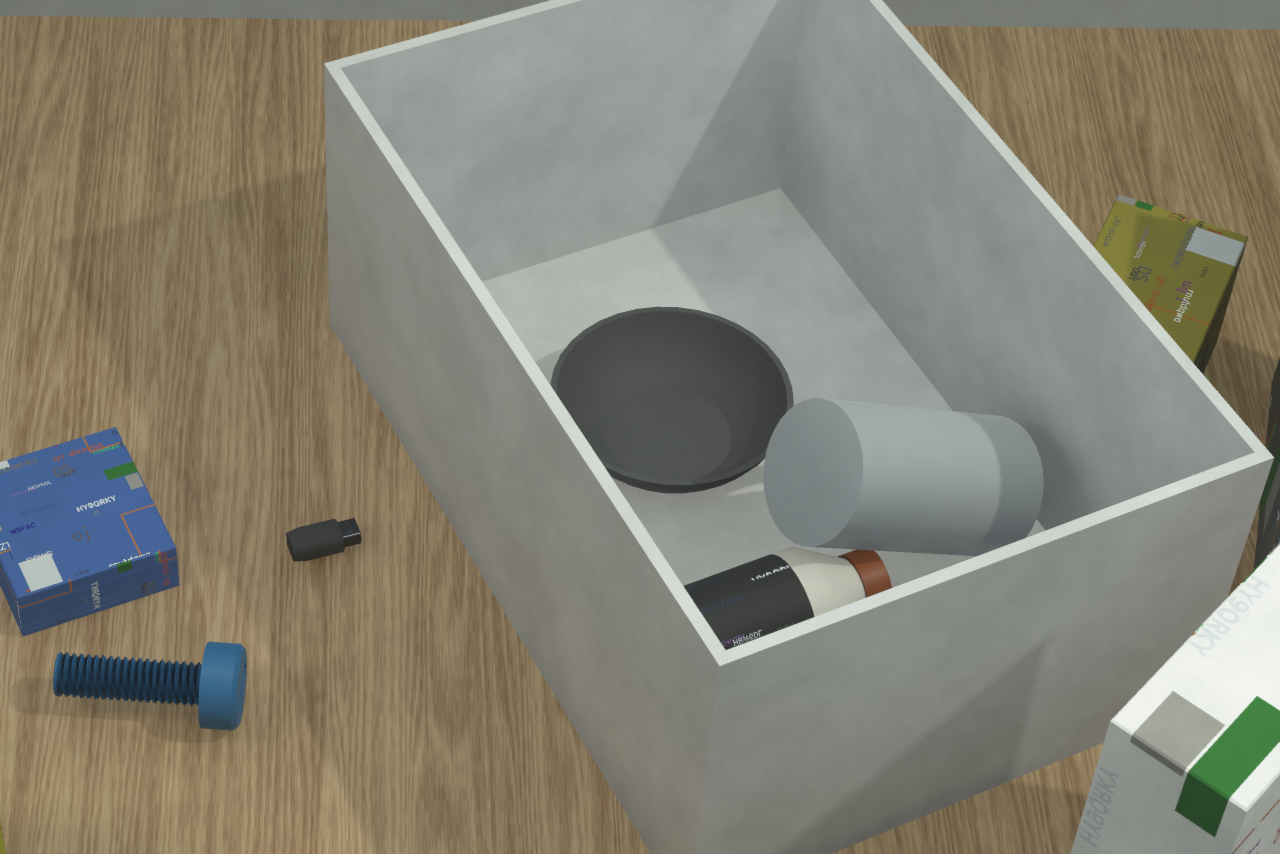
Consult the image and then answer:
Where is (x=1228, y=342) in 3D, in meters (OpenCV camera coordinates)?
(0.299, -0.043, 1.492)

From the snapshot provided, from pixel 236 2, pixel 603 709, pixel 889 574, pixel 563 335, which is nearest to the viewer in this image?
pixel 603 709

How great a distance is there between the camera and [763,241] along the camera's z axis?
1516 millimetres

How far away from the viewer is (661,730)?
1.20 m

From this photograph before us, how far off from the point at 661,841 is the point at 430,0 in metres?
1.77

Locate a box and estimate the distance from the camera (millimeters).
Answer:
(79, 533), 1323 millimeters

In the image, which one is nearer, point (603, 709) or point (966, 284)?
point (603, 709)

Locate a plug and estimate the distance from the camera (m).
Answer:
(322, 539), 1.352 m

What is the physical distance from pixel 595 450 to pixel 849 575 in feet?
0.50

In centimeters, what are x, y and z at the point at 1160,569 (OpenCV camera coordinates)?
(21.8, 6.0, 122.8)

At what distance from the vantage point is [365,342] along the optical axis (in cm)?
141.3

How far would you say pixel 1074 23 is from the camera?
115.35 inches

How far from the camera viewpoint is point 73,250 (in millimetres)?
1485

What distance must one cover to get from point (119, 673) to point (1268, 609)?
0.52m

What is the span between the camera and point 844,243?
1.50m

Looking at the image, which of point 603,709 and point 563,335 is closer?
point 603,709

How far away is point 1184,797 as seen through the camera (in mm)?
972

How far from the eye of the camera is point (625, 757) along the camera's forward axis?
125.1 cm

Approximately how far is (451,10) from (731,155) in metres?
1.42
